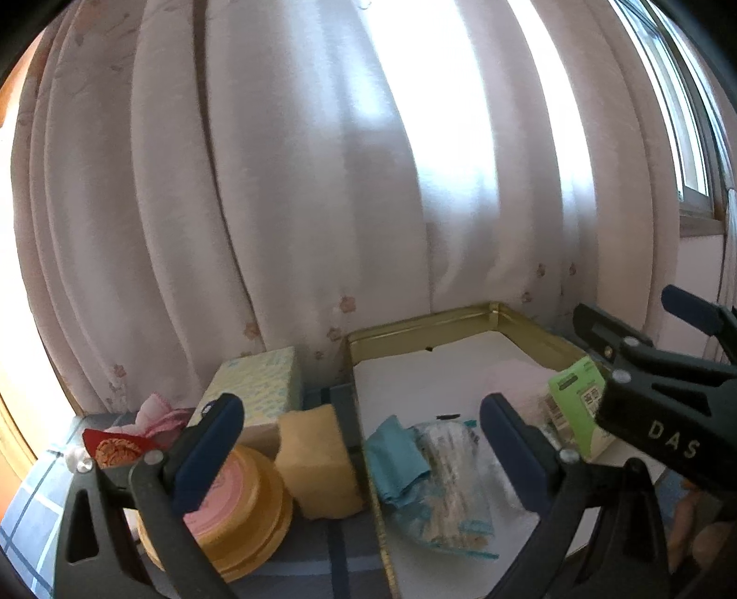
Prompt: Is the yellow sponge @ (x=317, y=464) further away from the camera than the gold tray @ (x=418, y=322)?
[A] Yes
[B] No
Response: B

Prompt: how far away is the yellow sponge @ (x=317, y=464) from the gold tray @ (x=418, y=322)
[A] 0.123 metres
[B] 0.220 metres
Response: B

Prompt: Distance of the spot at (x=284, y=428) from camera < 0.08 metres?
[A] Yes
[B] No
Response: B

Prompt: Can you tell if the spot at (x=481, y=514) is closer to the camera than the spot at (x=323, y=152)?
[A] No
[B] Yes
Response: B

Prompt: How far from the spot at (x=122, y=363) is the spot at (x=323, y=152)?
[A] 0.342 metres
[B] 0.746 metres
[C] 0.157 metres
[D] 1.625 metres
Response: A

Prompt: So how far is the spot at (x=368, y=160) from the spot at (x=313, y=224)?
[A] 0.081 metres
[B] 0.041 metres
Response: A

Prompt: What's the z-distance of the spot at (x=313, y=224) from the camera?
[A] 0.464 metres
[B] 0.264 metres
[C] 0.085 metres
[D] 0.150 metres
Response: B

